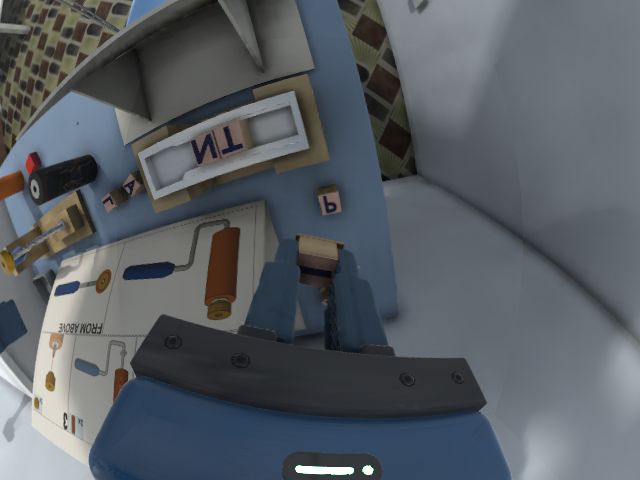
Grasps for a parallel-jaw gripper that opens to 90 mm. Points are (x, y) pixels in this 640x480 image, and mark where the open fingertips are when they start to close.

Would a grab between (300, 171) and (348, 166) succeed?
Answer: No

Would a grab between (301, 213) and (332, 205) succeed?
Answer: No

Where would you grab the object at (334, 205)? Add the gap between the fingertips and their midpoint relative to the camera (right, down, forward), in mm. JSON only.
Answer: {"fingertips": [[309, 200], [348, 193]], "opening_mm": 42, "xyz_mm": [10, -45, 269]}

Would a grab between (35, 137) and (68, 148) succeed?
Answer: No

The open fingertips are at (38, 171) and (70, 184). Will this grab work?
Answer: Yes

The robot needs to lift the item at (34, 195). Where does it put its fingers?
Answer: [[48, 157], [59, 205]]

